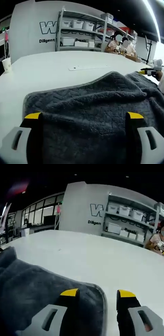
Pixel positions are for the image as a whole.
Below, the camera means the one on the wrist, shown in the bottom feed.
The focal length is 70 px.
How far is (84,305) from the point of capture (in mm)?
109

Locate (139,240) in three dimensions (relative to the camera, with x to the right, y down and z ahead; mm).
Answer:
(1701, -452, 1645)

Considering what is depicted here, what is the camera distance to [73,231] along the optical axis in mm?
2688

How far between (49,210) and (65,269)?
437.7 cm

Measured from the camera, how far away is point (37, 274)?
6.64 inches

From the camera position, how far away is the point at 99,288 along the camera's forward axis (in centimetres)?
14.6

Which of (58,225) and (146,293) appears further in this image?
(58,225)

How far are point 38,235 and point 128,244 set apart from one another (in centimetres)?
96.5

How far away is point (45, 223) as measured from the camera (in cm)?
334.4

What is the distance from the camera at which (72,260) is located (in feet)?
0.862

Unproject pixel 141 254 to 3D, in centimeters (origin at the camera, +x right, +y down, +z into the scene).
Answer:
(43.4, 0.1, 40.0)

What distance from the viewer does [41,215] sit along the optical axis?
11.616 ft

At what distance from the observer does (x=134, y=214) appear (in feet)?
4.184

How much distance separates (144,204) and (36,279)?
2.400 m

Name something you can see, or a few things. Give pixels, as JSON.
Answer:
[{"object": "towel", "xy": [33, 288]}]

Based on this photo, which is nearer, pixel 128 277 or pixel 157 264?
pixel 128 277

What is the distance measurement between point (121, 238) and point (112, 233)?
54.1 cm

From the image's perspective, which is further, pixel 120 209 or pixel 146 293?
pixel 120 209
